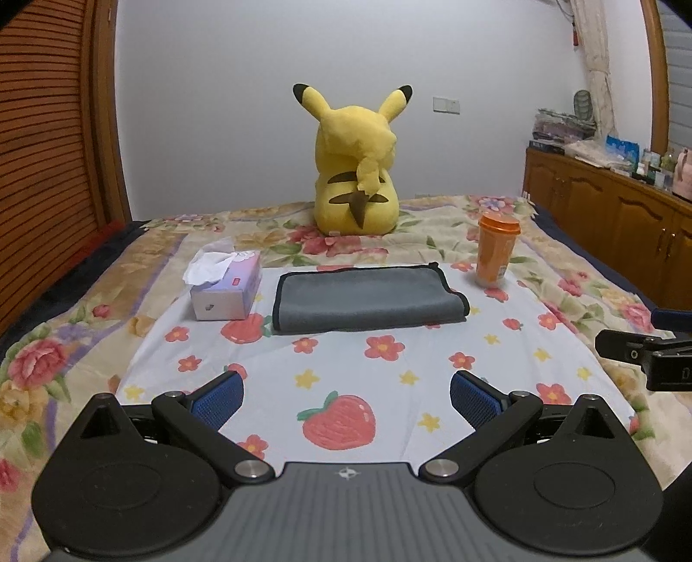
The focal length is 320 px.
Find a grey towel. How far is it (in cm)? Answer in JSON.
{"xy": [368, 298], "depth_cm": 52.6}
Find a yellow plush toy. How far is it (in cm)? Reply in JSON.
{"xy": [356, 172], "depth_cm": 79.8}
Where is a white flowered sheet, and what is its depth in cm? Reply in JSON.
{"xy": [346, 371], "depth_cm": 40.1}
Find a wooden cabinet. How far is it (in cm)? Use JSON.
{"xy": [613, 212], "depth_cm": 110.1}
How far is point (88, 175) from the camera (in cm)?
66.4
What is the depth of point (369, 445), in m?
0.304
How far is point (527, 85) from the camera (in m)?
1.498
